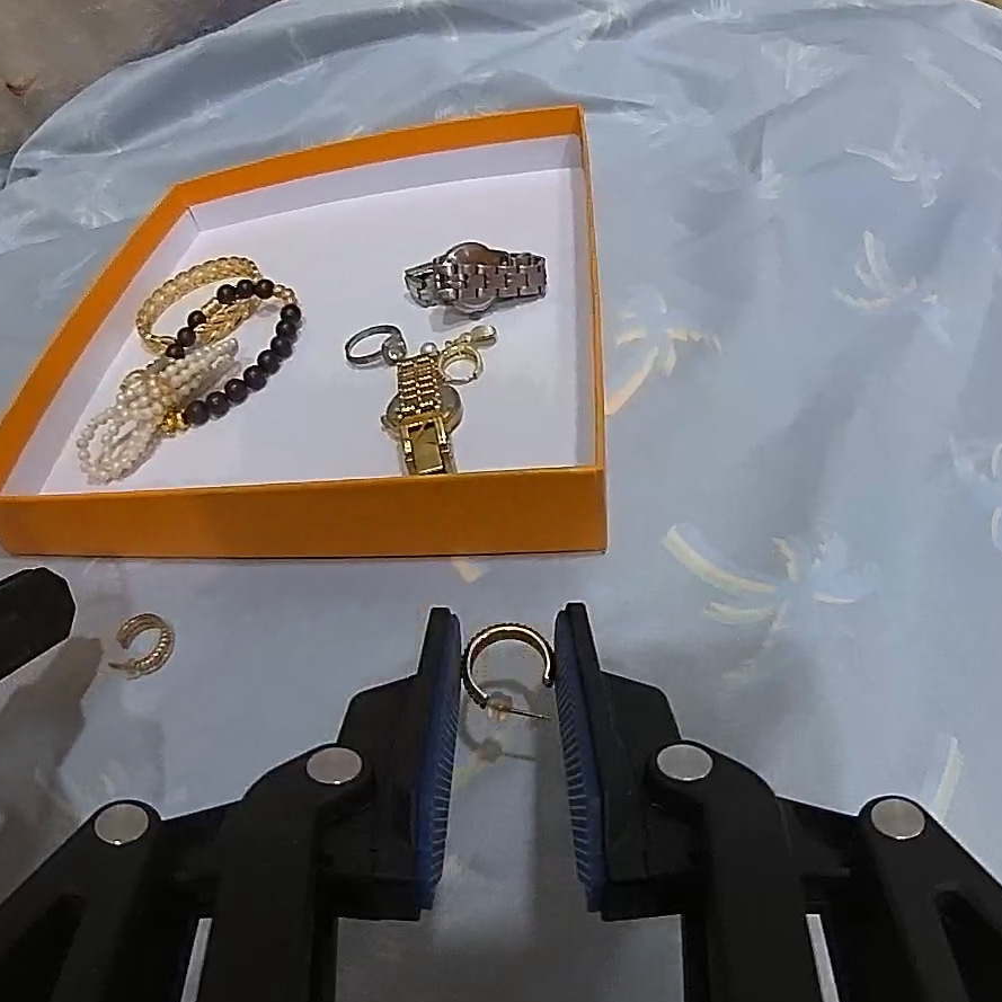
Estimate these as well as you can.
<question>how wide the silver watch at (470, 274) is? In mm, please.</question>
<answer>Just about 25 mm.</answer>
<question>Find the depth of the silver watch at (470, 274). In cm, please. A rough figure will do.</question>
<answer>Its depth is about 22 cm.</answer>
